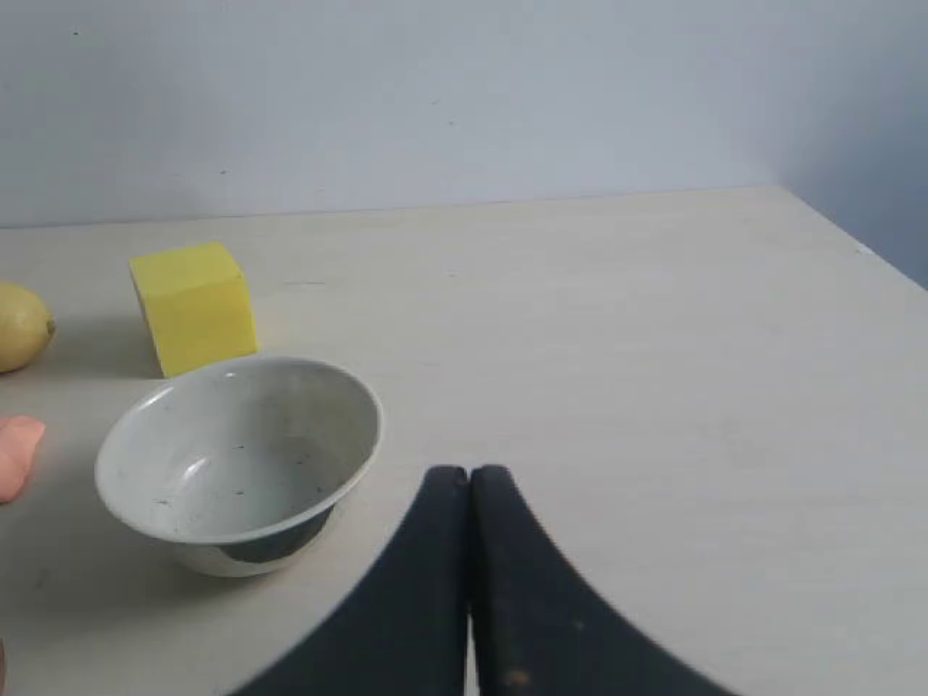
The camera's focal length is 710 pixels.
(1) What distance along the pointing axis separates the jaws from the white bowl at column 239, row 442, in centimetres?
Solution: 21.9 cm
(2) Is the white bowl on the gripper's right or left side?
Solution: Left
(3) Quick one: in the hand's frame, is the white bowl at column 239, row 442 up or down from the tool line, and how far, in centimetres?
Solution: 11.2 cm down
